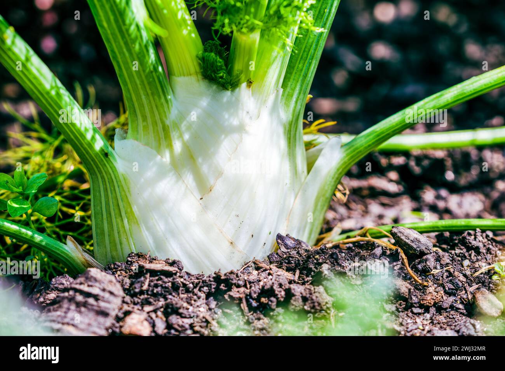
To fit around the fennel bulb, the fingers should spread 0.086 m.
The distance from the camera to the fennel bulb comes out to 0.295 m.
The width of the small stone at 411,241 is 0.011 m.
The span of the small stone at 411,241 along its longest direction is 0.020 m.
